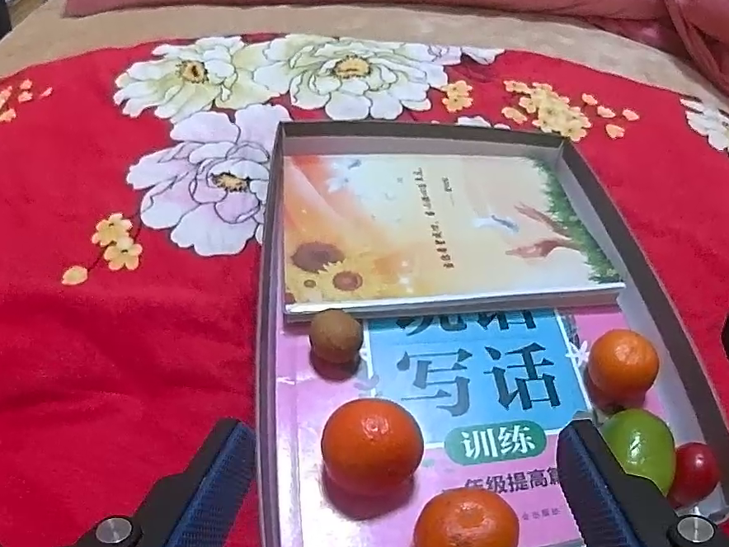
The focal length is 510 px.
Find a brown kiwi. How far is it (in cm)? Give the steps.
Position in the image: (336, 337)
Edges: (336, 310), (336, 368)
Apparent size = 368 - 310 = 58 px
True size ~ 2.8 cm
Depth = focal length * true size / apparent size = 510 * 2.8 / 58 = 24.6 cm
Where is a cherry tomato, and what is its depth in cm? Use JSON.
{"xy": [695, 469], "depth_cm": 20.4}
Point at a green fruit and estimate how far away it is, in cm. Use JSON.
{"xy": [640, 444], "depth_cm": 20.2}
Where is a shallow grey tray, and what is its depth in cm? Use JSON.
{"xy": [421, 130], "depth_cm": 36.1}
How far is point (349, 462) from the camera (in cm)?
18.8
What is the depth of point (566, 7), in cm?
64.9
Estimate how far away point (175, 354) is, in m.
0.24
